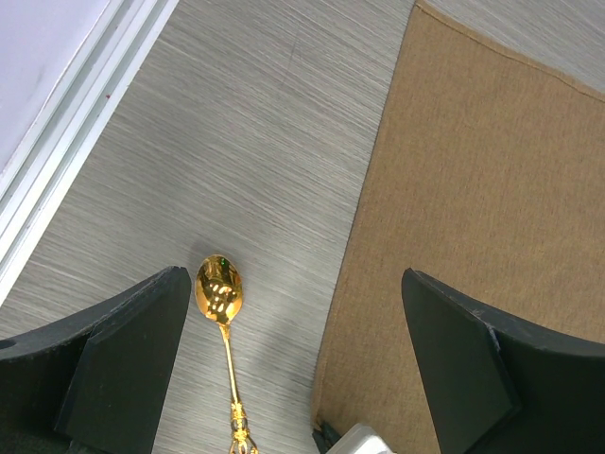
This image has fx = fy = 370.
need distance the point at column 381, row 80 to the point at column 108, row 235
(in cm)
30.7 cm
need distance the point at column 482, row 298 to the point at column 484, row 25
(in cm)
30.9 cm
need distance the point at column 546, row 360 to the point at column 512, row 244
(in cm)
40.1 cm
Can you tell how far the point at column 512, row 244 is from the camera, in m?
0.414 m
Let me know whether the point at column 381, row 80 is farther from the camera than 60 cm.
no
